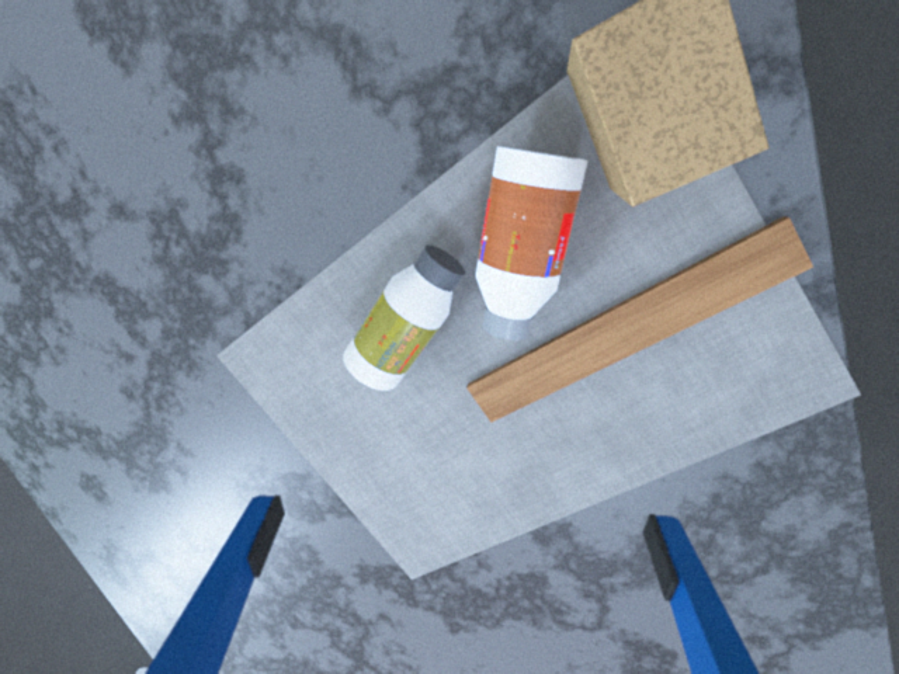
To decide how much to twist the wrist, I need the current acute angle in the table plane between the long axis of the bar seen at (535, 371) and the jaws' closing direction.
~36°.
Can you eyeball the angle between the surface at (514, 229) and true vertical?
~76°.
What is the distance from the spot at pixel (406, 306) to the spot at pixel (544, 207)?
~3.9 inches.
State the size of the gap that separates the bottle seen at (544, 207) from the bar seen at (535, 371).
~0.8 inches.
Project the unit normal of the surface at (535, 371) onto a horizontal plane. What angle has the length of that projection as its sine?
~0°.
